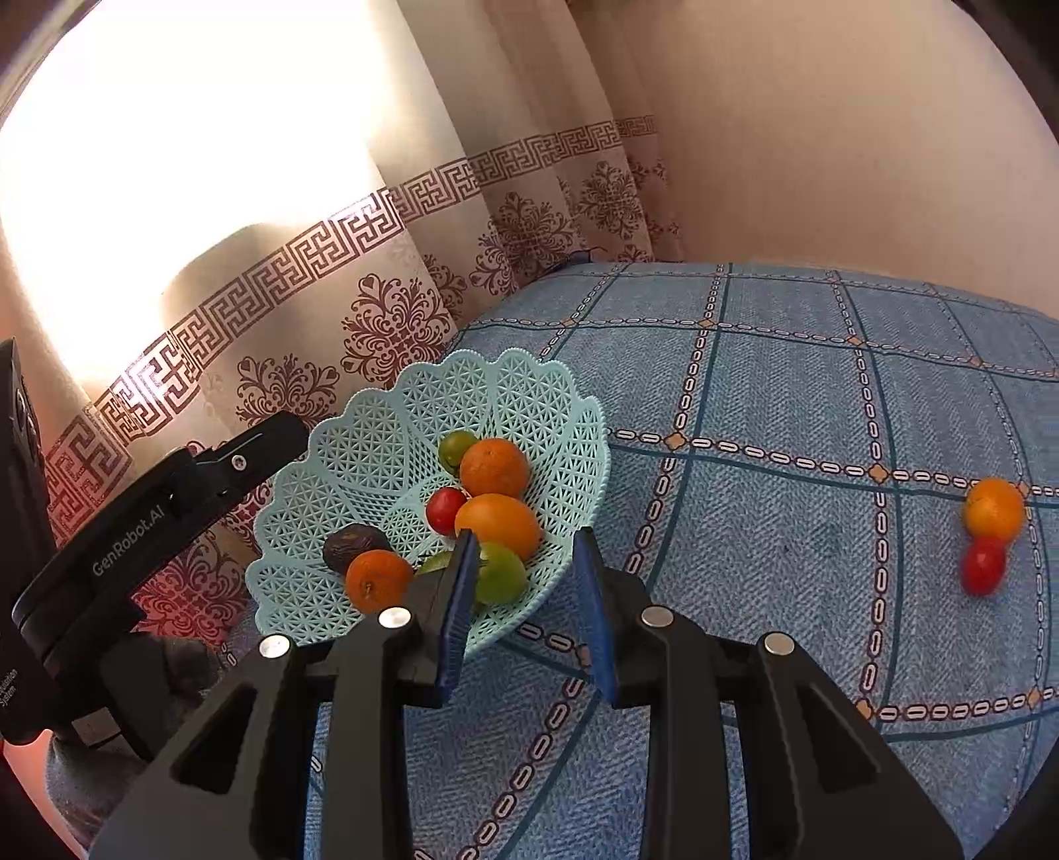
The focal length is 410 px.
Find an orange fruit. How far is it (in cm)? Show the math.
Pixel: (498, 518)
Edge pixels: (462, 505), (540, 538)
Size in pixels = sqrt((540 - 462)^2 + (538 - 505)^2) = 85 px
Physical size ≈ 4.1 cm
Depth = focal length * physical size / size in pixels = 410 * 4.1 / 85 = 19.8 cm
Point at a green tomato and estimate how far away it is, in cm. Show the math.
Pixel: (454, 446)
Edge pixels: (444, 468), (465, 430)
Size in pixels = sqrt((465 - 444)^2 + (468 - 430)^2) = 43 px
Physical size ≈ 2.7 cm
Depth = focal length * physical size / size in pixels = 410 * 2.7 / 43 = 25.7 cm
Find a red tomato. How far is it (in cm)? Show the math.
Pixel: (447, 500)
Edge pixels: (436, 531), (452, 487)
Size in pixels = sqrt((452 - 436)^2 + (531 - 487)^2) = 47 px
Physical size ≈ 2.6 cm
Depth = focal length * physical size / size in pixels = 410 * 2.6 / 47 = 22.7 cm
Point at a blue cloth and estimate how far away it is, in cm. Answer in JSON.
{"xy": [803, 425], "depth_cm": 20.3}
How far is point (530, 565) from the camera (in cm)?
19.0
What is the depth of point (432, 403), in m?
0.284
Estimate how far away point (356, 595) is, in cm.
18.1
